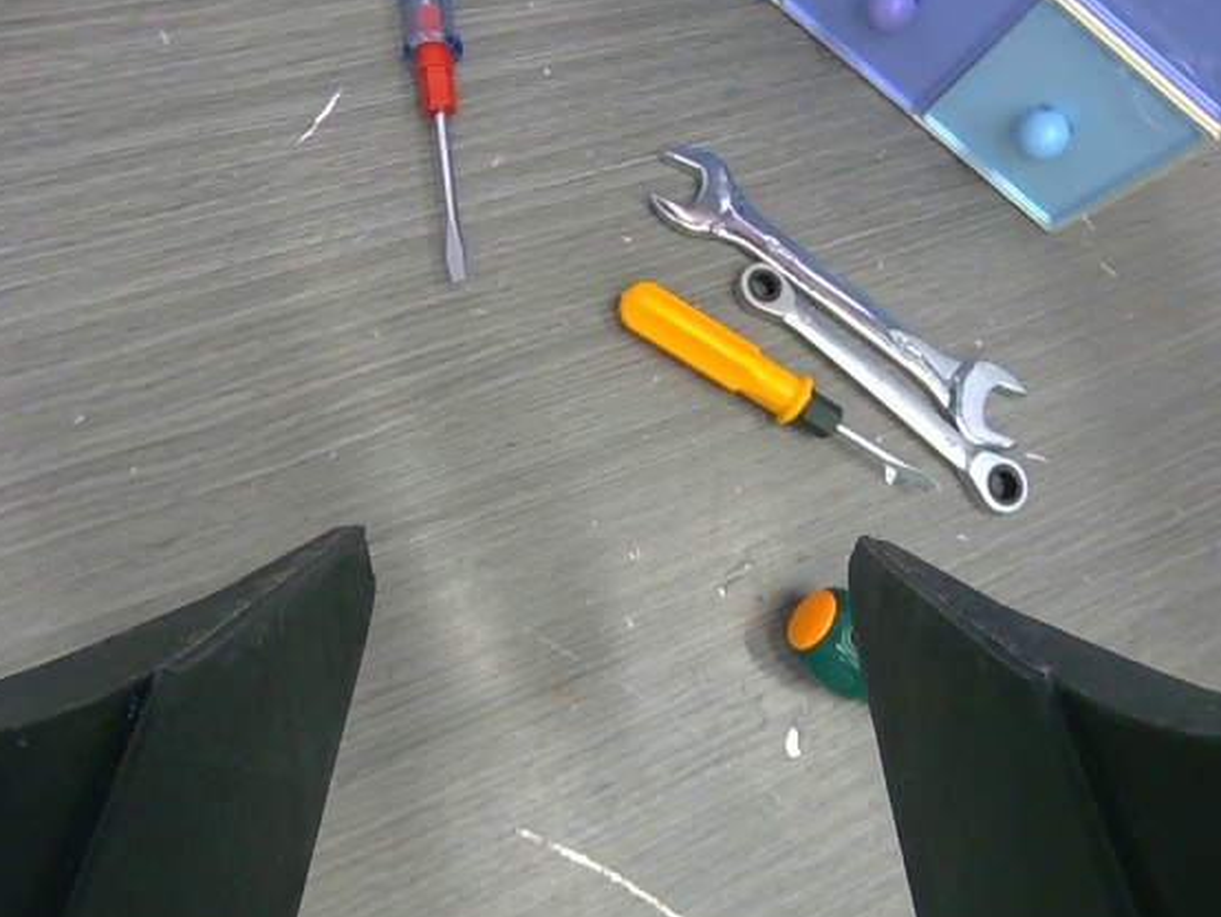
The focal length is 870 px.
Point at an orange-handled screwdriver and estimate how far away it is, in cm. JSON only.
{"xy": [721, 353], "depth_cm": 30.0}
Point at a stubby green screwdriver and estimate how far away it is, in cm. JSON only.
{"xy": [825, 640], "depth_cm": 27.6}
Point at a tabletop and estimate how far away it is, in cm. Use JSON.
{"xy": [622, 902], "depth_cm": 27.5}
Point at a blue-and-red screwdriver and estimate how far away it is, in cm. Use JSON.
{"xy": [426, 54], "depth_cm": 29.3}
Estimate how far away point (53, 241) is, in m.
0.268
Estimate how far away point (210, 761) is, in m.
0.091
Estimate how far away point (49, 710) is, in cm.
7.2
